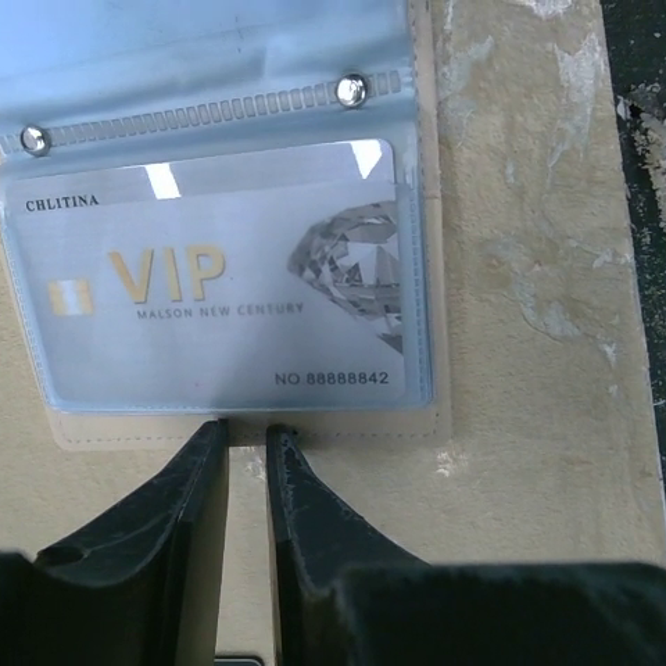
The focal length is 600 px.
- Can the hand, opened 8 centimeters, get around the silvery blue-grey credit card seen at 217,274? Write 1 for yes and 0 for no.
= 1
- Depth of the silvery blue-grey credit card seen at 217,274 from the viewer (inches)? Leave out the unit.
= 5.1
